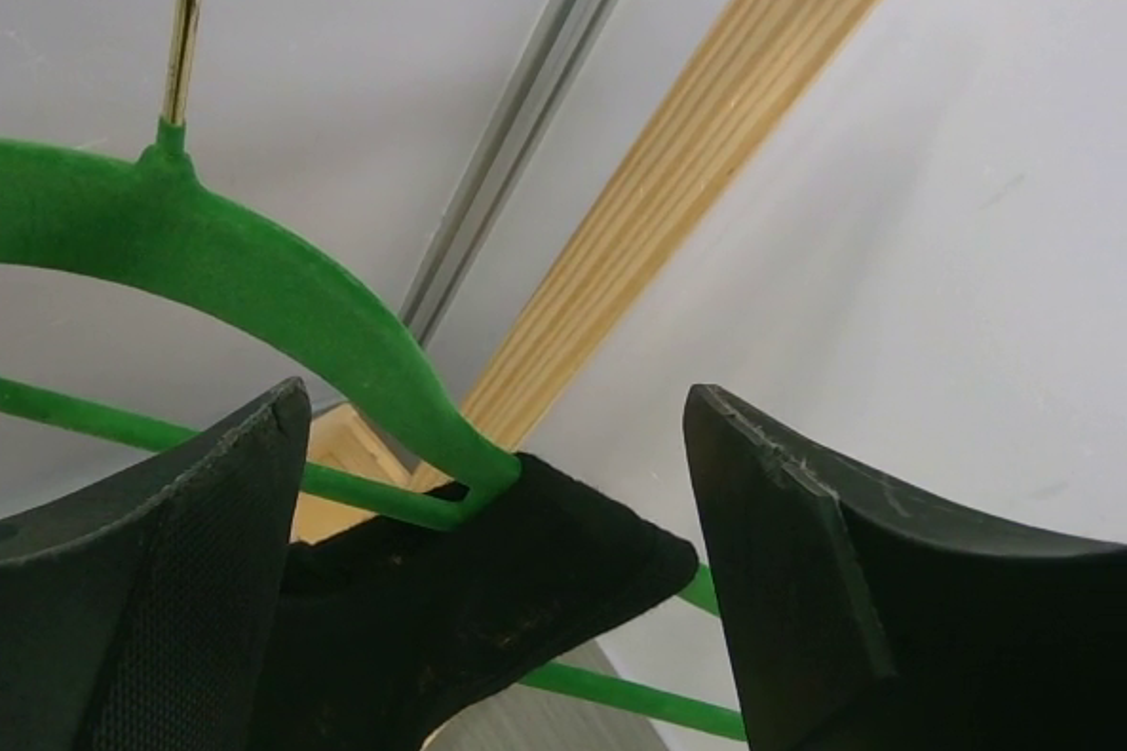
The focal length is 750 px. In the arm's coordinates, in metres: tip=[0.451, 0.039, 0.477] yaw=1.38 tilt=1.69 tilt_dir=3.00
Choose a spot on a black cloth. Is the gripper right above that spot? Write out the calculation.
Black cloth: at (407, 624)
Spot straight below the gripper: (454, 472)
Offset right in the image ≈ 0.006 m (measured in the arm's xy plane; from this camera angle, the point appears left of the landing spot)
Offset up in the image ≈ -0.016 m
Image right, in the arm's axes = (cos(yaw), sin(yaw)) = (cos(1.38), sin(1.38)) = (0.190, 0.982)
Image up, in the arm's axes = (-sin(yaw), cos(yaw)) = (-0.982, 0.190)
Move = offset right × image right + offset up × image up = 0.006 × (0.190, 0.982) + (-0.016) × (-0.982, 0.190) = (0.017, 0.003) m
Goal = tip + move = (0.451, 0.039) + (0.017, 0.003) = (0.468, 0.042) m
Distance to move = √(0.017² + 0.003²) = 0.017 m
Lined up (within 0.02 m)? 0.017 < 0.02, so yes
